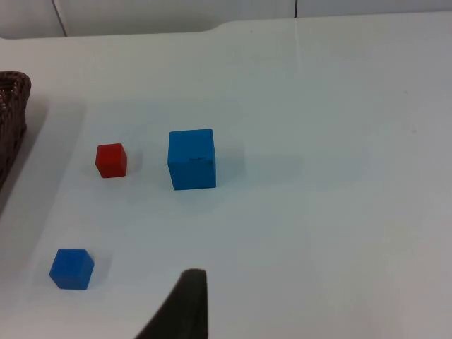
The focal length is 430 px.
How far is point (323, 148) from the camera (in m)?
0.531
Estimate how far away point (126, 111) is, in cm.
59.9
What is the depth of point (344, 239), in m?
0.446
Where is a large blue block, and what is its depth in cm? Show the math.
Location: (191, 159)
Opposite edges: (189, 130), (193, 189)
Size in the image = sqrt((193 - 189)^2 + (189 - 130)^2) = 59 px
Real size ≈ 6.8 cm
Distance from the camera = focal length * real size / size in the image = 430 * 6.8 / 59 = 49.6 cm
